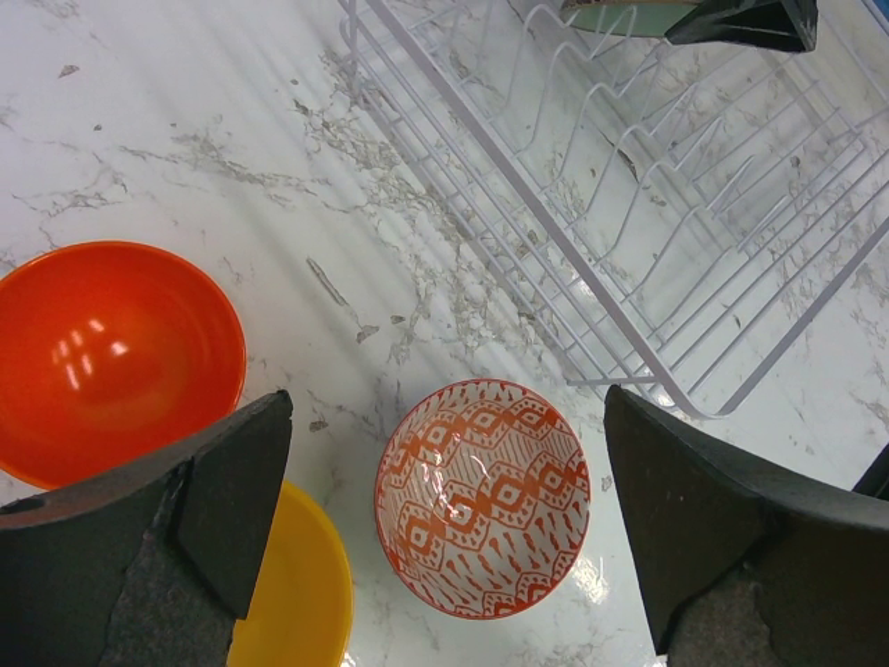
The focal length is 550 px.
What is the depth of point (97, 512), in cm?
7.1
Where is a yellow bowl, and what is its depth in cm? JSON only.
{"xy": [299, 585], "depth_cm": 25.3}
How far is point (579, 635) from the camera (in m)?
0.33
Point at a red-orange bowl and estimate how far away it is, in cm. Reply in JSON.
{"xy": [113, 355], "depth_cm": 26.6}
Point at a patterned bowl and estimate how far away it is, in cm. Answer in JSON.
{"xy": [482, 495], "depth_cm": 32.1}
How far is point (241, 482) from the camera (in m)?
0.11
